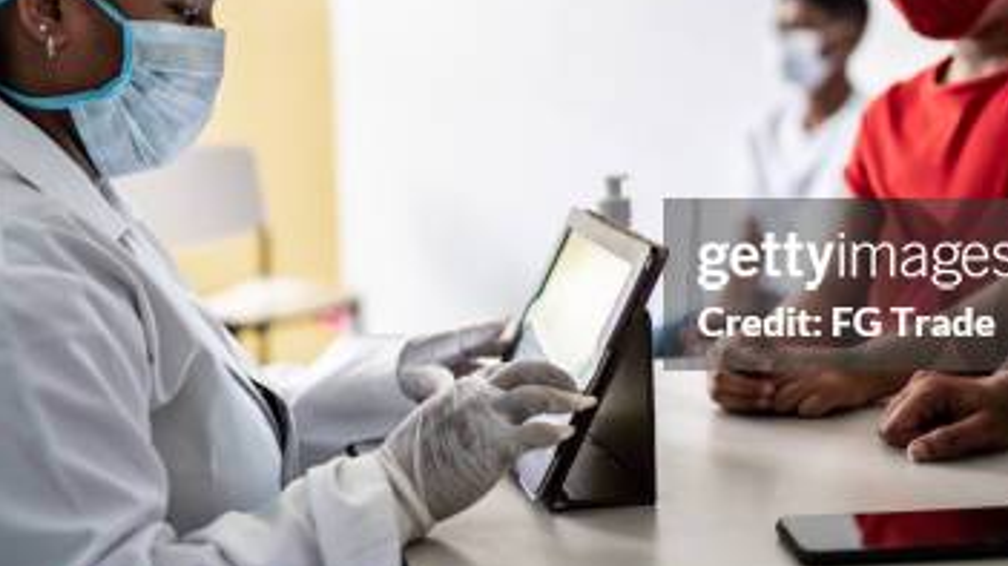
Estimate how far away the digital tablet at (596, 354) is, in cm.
124.4
